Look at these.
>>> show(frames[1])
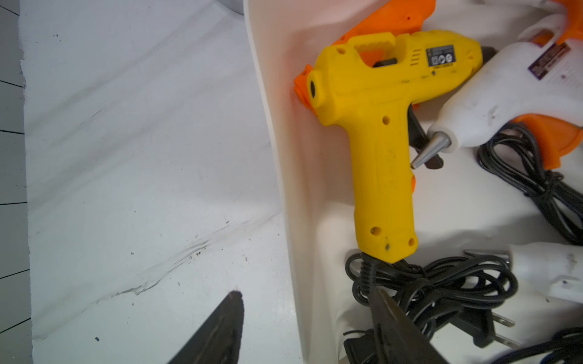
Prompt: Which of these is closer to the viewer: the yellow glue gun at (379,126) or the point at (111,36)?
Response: yellow glue gun at (379,126)

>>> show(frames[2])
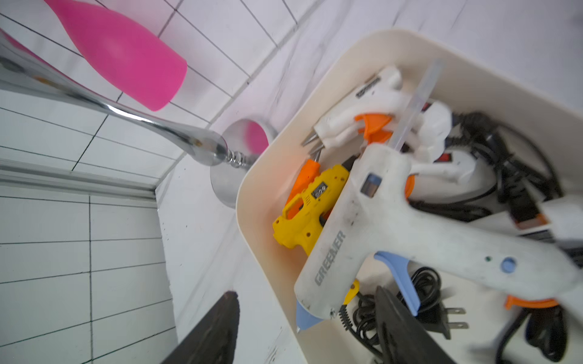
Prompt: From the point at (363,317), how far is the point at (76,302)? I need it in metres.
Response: 0.505

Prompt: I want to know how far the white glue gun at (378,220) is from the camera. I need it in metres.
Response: 0.141

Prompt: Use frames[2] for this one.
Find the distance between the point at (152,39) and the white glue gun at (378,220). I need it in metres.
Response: 0.319

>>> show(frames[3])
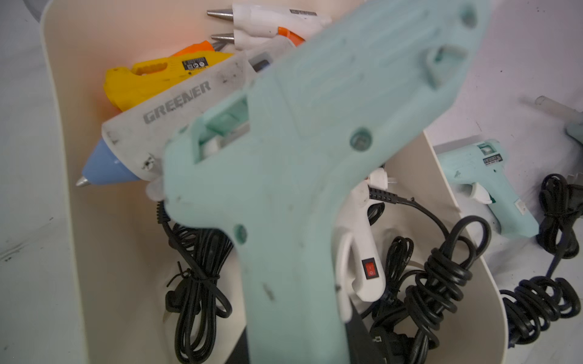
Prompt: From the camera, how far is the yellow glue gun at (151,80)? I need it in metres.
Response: 0.159

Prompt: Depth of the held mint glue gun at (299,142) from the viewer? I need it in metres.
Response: 0.056

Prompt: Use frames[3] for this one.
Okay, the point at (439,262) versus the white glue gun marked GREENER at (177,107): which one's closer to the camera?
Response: white glue gun marked GREENER at (177,107)

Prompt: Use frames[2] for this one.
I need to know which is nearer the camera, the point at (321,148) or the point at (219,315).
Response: point at (219,315)

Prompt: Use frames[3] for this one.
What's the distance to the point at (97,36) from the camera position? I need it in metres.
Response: 0.158

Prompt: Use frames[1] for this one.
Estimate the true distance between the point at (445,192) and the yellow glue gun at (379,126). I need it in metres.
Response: 0.082

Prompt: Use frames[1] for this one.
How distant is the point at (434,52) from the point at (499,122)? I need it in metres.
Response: 0.049

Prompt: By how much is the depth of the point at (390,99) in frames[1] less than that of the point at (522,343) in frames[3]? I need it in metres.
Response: 0.079

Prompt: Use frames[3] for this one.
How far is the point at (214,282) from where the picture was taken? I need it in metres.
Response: 0.160

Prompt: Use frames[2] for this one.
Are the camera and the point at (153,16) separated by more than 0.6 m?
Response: No.

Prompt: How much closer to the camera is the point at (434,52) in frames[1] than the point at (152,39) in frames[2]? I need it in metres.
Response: 0.136

